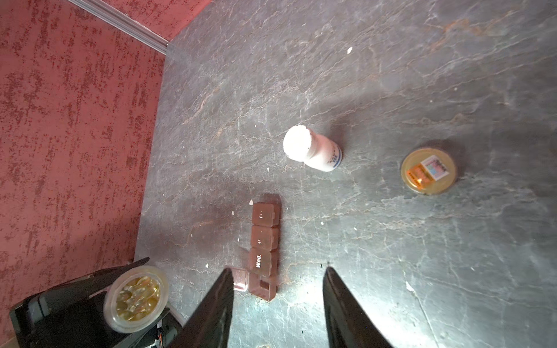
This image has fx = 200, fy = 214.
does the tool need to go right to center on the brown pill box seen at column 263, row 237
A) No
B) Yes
A
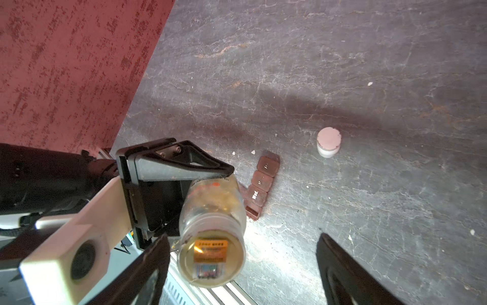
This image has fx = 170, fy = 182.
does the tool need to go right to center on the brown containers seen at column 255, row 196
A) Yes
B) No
A
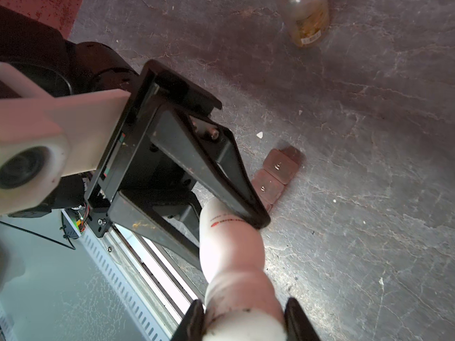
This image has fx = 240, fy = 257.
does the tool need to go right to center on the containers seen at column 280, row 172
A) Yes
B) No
A
